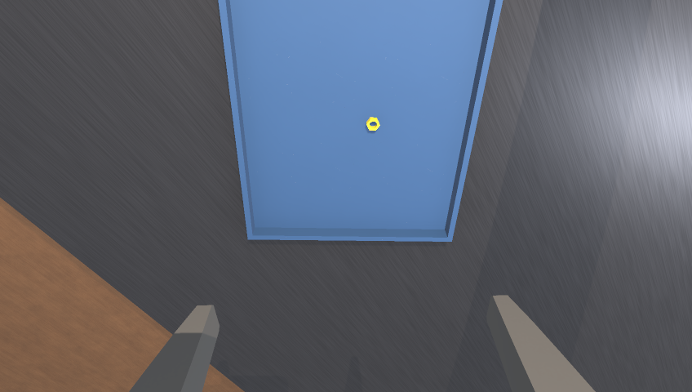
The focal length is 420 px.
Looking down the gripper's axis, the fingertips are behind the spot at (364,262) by 9.2in.
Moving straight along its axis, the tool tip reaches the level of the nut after 9.0in.
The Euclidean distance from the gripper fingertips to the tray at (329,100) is 9.1in.
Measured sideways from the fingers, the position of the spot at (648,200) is 11.5in right.
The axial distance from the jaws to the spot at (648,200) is 9.2in.
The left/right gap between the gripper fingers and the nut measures 1.0in right.
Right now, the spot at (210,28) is 10.1in from the gripper tips.
